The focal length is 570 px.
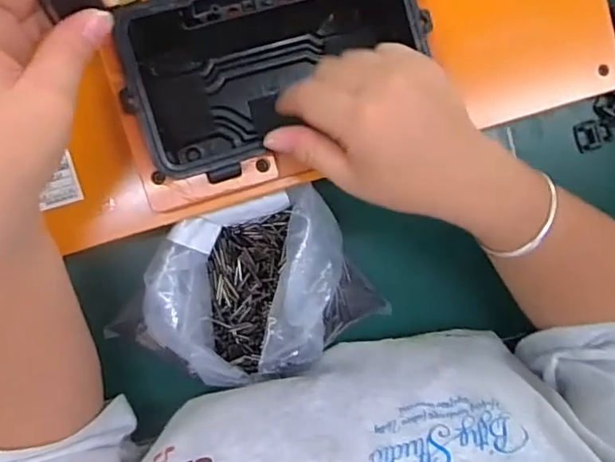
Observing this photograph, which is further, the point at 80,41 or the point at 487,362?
the point at 487,362

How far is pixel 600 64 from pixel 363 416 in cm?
28.5

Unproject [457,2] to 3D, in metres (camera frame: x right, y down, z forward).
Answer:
(0.101, -0.153, 0.383)

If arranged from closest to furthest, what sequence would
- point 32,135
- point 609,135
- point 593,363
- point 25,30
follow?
point 32,135
point 25,30
point 593,363
point 609,135

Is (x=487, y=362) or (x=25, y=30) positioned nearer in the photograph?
(x=25, y=30)

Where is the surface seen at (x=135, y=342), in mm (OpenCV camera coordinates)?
(-126, 81, 417)

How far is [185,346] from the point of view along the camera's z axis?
1.263 ft

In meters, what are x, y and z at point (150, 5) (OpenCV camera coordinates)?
(-0.088, -0.127, 0.322)

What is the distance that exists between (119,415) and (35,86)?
0.801 feet

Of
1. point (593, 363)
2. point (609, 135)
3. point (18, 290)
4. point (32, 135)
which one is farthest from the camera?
point (609, 135)

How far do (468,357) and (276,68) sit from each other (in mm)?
238

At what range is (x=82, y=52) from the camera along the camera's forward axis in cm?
25.5

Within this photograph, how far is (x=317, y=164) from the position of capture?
0.324 metres

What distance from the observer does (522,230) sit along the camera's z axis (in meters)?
0.350

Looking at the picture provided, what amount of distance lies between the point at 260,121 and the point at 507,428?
251 mm

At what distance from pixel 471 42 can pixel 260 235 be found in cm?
19.8

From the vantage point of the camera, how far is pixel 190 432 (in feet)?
1.138

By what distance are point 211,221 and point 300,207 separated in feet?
0.205

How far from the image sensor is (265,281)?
42.1 centimetres

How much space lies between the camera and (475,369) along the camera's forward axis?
369 mm

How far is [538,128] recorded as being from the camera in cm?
46.8

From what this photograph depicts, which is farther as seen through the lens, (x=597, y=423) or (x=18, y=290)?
(x=597, y=423)

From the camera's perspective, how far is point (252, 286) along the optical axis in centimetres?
42.2
